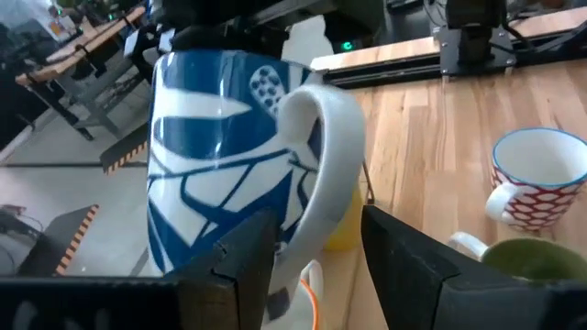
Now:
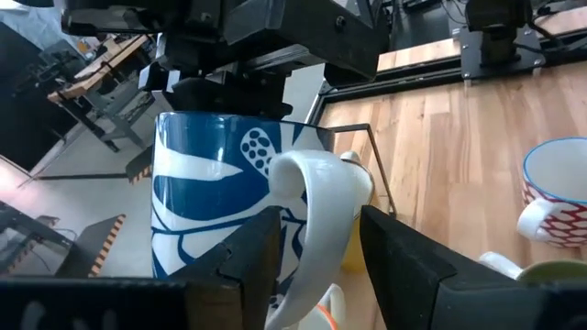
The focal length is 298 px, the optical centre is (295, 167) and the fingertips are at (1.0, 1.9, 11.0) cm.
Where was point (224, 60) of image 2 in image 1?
[225, 16]
